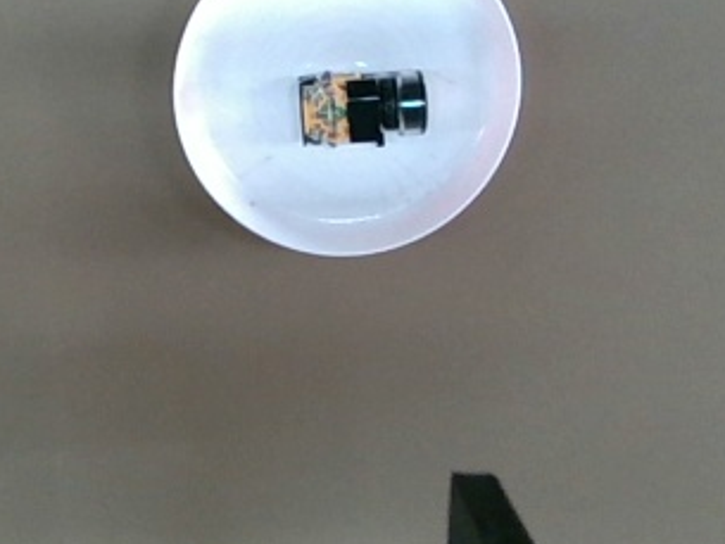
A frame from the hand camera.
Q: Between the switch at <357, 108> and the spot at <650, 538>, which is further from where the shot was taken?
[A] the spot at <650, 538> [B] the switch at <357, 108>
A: [A]
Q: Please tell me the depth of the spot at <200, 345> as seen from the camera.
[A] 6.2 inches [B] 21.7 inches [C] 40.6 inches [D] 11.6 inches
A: [B]
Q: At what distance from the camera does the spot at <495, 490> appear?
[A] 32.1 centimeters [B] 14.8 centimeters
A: [B]
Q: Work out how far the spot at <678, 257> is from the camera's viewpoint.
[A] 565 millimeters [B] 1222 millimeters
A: [A]
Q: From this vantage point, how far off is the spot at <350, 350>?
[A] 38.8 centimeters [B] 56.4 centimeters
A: [B]
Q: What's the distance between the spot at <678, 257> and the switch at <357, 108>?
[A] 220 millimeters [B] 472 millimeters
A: [A]
